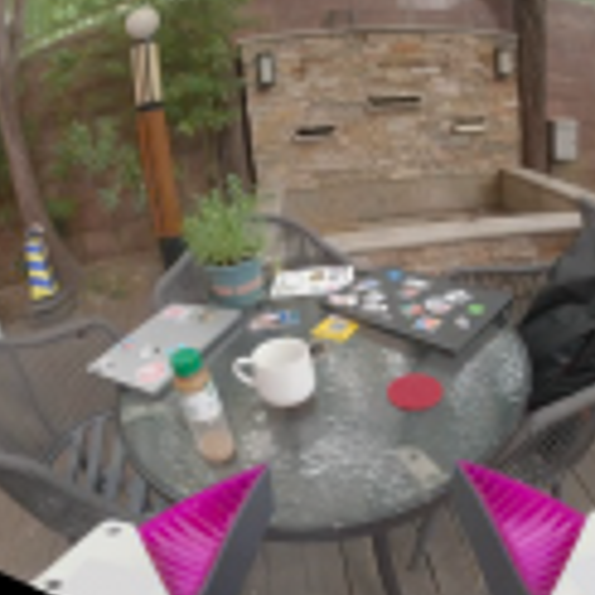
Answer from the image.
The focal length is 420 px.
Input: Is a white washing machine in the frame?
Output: No
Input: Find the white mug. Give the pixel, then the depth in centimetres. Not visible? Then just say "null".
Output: (282, 370), 62.1 centimeters
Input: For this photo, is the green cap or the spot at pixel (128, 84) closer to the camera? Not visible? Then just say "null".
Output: the green cap
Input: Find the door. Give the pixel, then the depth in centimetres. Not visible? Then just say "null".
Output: null
